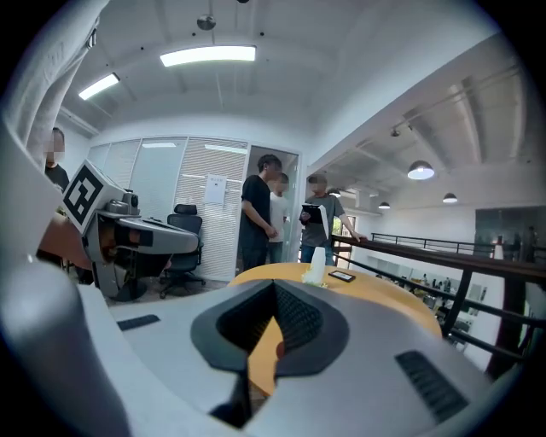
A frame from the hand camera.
> how far past the vase located at column 317, row 265 is the spot at pixel column 380, row 159, depth-wise
(A) 1.66 m
(B) 3.53 m
(C) 0.78 m
(D) 0.37 m
A
> How far is the spot at pixel column 213, row 232 from me, looking through this camera?
(A) 1.30 m
(B) 3.49 m
(C) 5.71 m
(D) 2.13 m
A
> camera to the spot at pixel column 218, row 249 distance pls
(A) 0.36 m
(B) 0.68 m
(C) 1.31 m
C
> What's the distance from my viewpoint to the spot at pixel column 218, row 238?
(A) 1.31 m
(B) 6.29 m
(C) 0.60 m
(D) 2.87 m
A
> Give me the range from the camera to the spot at pixel column 328, row 267.
(A) 0.65 m
(B) 0.92 m
A
> Not the pixel distance, the real one: how far is the spot at pixel column 218, row 238 from the vase located at column 317, row 265?
(A) 1.16 m
(B) 2.01 m
A
